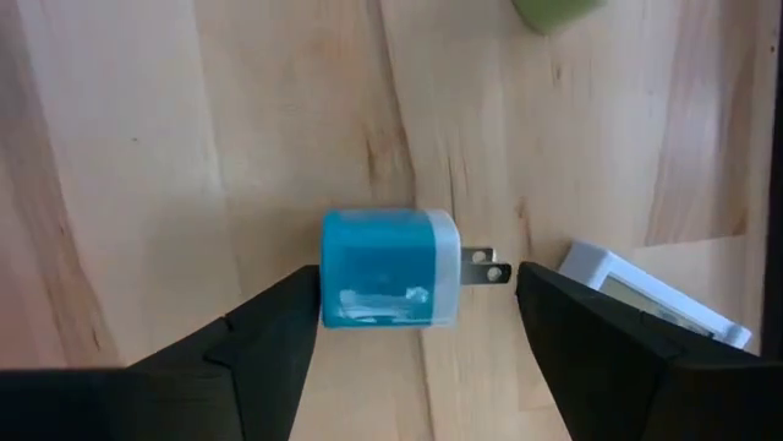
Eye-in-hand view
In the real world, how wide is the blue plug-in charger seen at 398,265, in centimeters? Approximately 3.0 centimeters.
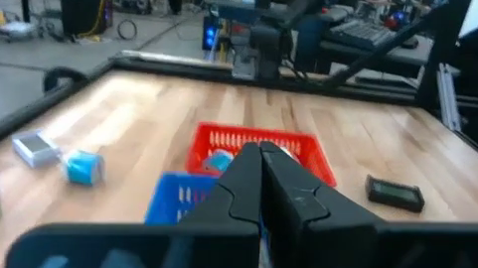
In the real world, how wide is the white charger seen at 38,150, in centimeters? Approximately 3.7 centimeters.
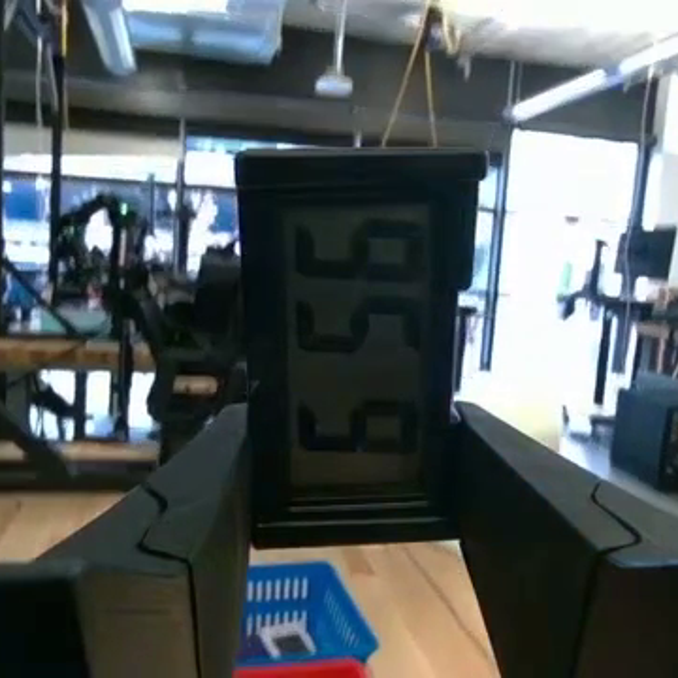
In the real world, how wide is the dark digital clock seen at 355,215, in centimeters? Approximately 3.1 centimeters.
